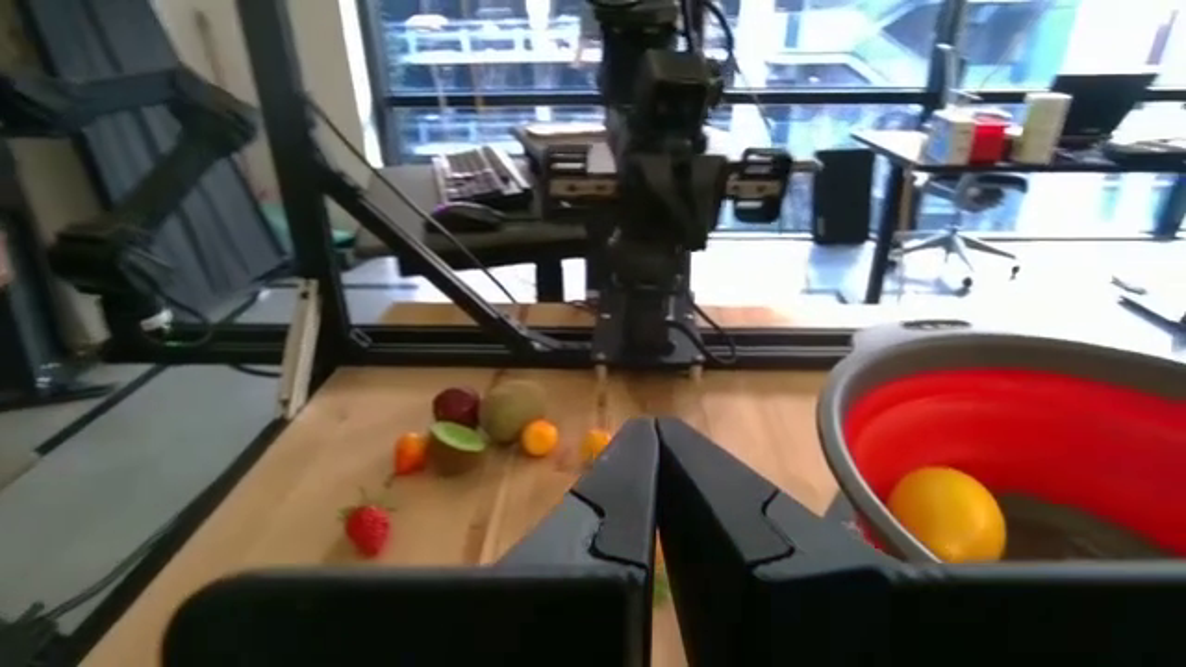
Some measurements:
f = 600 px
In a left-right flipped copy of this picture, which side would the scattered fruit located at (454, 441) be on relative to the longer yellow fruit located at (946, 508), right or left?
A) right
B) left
A
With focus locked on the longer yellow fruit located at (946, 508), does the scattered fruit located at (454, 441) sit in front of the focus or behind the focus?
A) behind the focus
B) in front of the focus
A
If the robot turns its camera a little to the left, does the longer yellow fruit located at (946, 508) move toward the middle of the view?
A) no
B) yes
A
